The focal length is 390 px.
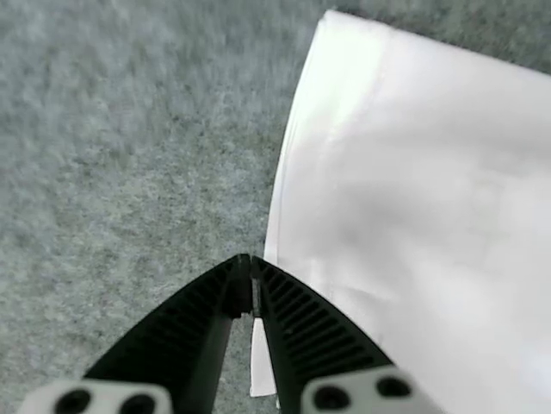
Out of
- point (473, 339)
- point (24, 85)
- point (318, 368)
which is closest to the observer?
point (318, 368)

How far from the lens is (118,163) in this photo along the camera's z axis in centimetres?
12.9

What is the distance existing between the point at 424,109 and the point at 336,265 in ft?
0.200

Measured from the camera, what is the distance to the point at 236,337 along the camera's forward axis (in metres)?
0.160

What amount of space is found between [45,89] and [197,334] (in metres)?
0.087

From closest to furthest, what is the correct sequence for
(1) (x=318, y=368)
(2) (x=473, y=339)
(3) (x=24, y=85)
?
(1) (x=318, y=368), (3) (x=24, y=85), (2) (x=473, y=339)

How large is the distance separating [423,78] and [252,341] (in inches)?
4.56

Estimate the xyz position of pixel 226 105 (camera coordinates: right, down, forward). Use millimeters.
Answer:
(-12, -30, 123)

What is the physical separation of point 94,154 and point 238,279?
6.2 centimetres

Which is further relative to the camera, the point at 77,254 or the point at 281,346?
the point at 77,254

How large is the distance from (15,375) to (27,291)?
1.82 inches

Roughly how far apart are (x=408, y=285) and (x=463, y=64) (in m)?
0.079

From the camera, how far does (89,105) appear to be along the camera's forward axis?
12.1 cm

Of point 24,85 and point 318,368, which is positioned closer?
point 318,368

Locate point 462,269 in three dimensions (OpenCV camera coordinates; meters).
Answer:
(0.073, 0.025, 0.146)

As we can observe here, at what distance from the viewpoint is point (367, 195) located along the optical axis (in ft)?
0.441

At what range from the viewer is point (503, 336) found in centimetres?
15.3

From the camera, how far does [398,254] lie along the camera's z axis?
5.65 inches

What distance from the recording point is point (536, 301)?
0.486 ft

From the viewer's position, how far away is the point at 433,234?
141 millimetres

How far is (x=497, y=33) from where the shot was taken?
0.116m

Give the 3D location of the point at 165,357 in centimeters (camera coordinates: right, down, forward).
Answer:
(-2.1, 3.3, 8.5)
